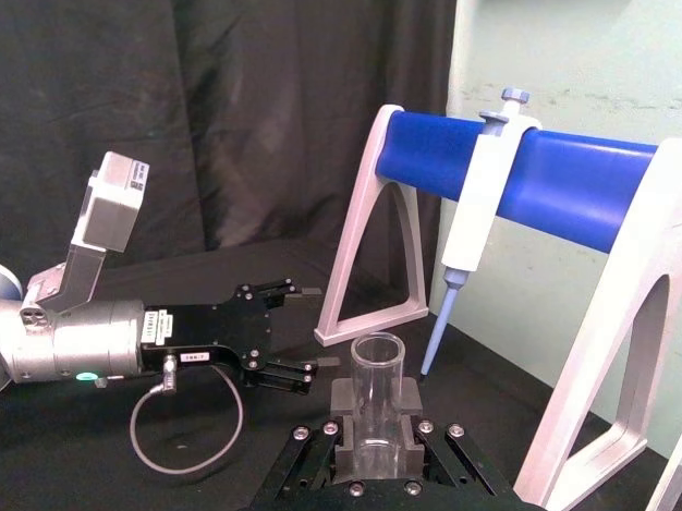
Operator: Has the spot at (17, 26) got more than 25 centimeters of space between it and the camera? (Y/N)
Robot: Y
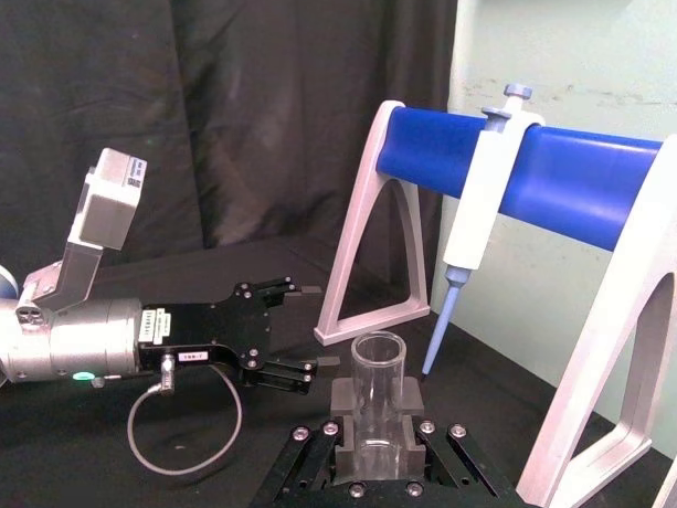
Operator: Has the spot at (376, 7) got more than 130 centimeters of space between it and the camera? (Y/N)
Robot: N
